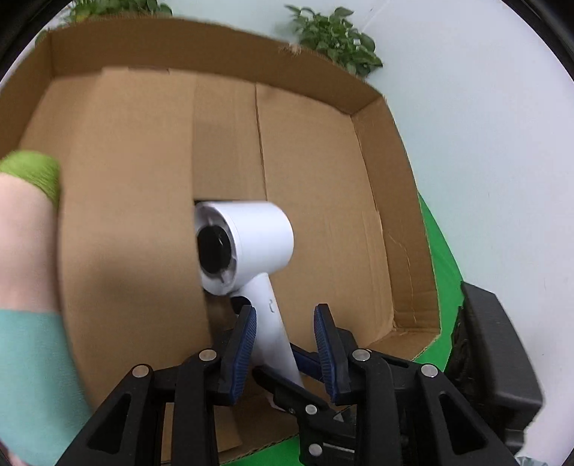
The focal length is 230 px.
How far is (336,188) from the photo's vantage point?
30.2 cm

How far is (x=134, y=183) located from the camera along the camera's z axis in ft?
0.376

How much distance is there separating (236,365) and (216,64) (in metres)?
0.318

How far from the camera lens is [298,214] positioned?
0.259 metres

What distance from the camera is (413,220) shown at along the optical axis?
290 millimetres

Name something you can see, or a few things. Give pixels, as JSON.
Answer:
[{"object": "plush toy", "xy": [20, 291]}]

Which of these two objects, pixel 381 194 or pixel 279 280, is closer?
pixel 279 280

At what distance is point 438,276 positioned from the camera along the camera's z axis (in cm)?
47.8

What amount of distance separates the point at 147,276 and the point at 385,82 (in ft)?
3.730

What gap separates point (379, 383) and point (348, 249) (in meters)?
0.237

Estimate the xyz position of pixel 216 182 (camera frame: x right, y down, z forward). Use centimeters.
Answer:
(-7.0, -5.1, 21.7)

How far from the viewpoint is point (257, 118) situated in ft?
0.863

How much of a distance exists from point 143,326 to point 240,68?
1.007 ft

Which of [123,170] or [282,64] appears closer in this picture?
[123,170]

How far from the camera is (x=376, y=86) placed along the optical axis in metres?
0.854

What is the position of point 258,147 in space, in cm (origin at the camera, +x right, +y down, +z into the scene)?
(-3.3, -10.0, 25.3)

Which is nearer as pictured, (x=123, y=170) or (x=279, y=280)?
(x=123, y=170)

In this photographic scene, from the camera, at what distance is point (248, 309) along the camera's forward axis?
10.7 cm
